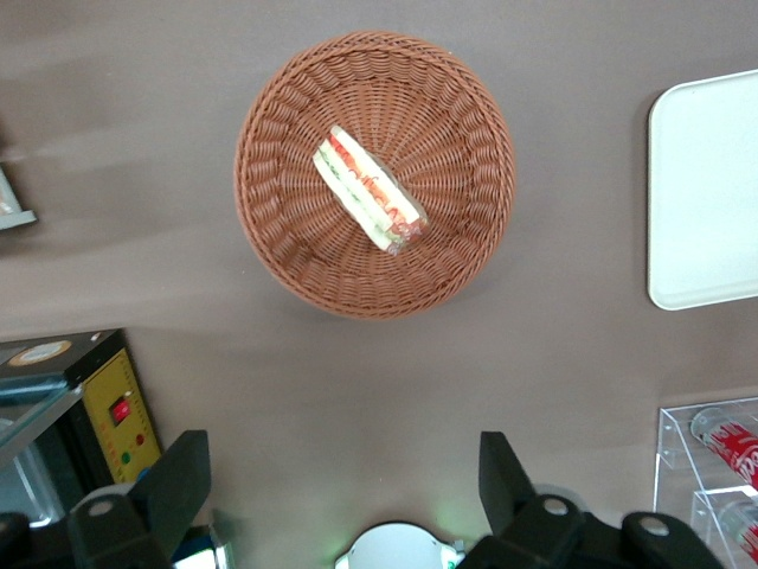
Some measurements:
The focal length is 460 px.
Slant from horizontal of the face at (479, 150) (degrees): 63
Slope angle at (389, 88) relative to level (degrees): 3
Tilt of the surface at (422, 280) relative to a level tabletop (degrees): 55
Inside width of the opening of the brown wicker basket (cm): 27.3
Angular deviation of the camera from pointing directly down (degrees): 18
